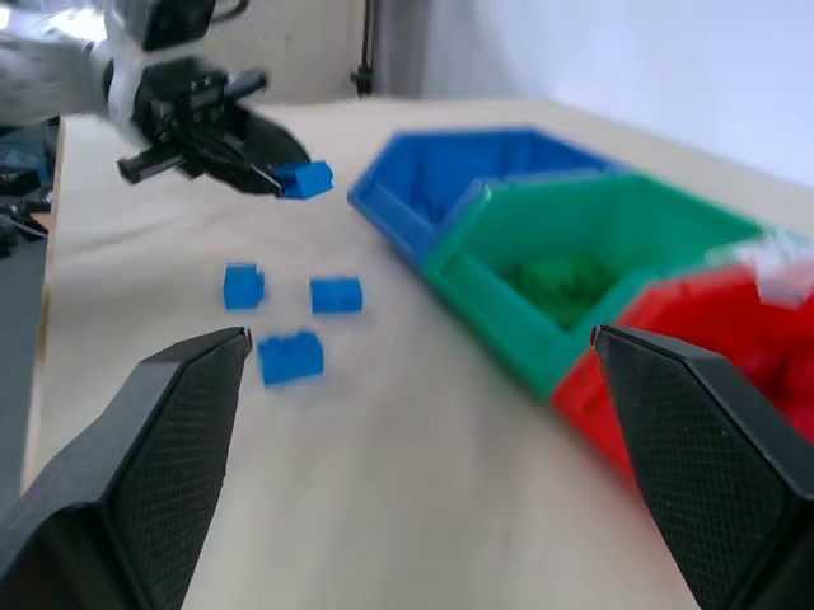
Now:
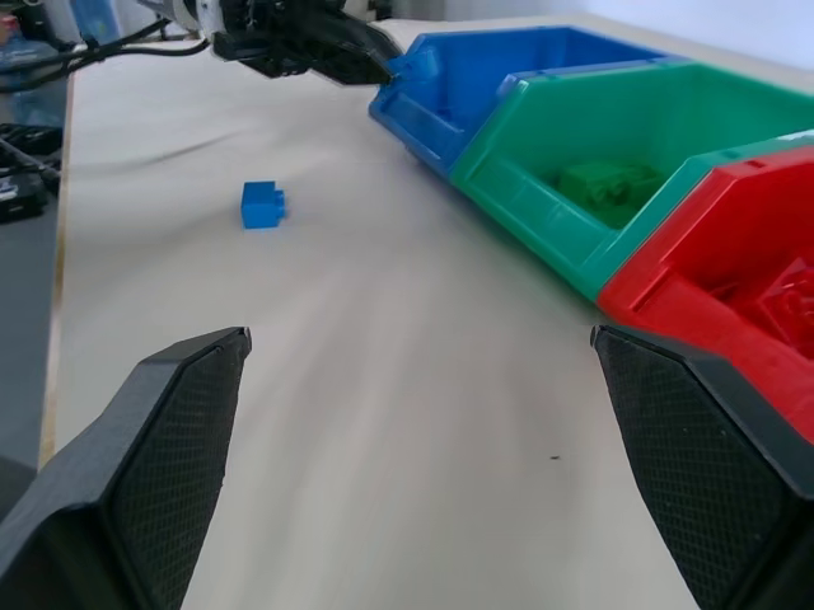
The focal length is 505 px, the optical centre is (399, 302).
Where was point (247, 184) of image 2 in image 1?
[229, 267]
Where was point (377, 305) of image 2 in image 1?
[348, 391]
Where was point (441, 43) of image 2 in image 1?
[414, 140]
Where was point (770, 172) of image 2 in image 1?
[694, 292]
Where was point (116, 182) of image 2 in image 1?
[102, 254]
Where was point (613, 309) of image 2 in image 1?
[564, 409]
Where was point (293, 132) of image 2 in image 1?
[275, 210]
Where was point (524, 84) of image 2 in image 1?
[488, 191]
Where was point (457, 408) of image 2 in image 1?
[419, 497]
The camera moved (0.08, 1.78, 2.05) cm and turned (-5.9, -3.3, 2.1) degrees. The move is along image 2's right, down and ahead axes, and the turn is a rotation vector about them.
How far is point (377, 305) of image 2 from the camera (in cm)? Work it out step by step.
Match in image 1: (348, 391)
Lens distortion: small
With the camera's turn undone = (348, 391) rotated by (5.9, 3.3, -2.1) degrees = (380, 339)
Shift in y = 339 - 305 = 34 px
Pixels from centre = 339 - 302 = 37 px
Depth = (focal length × move down - pixels from centre × move ahead) / shift = (505 × 1.78 - 37 × 2.05) / 34 = (898.9 - 75.85) / 34 = 823.05 / 34 = 24.2 cm
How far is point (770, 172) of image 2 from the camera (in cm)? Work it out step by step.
Match in image 1: (694, 292)
Lens distortion: small
With the camera's turn undone = (694, 292) rotated by (5.9, 3.3, -2.1) degrees = (736, 226)
Shift in y = 226 - 172 = 54 px
Pixels from centre = 226 - 302 = -76 px
Depth = (focal length × move down - pixels from centre × move ahead) / shift = (505 × 1.78 - (-76) × 2.05) / 54 = (898.9 - (-155.8)) / 54 = 1054.7 / 54 = 19.5 cm
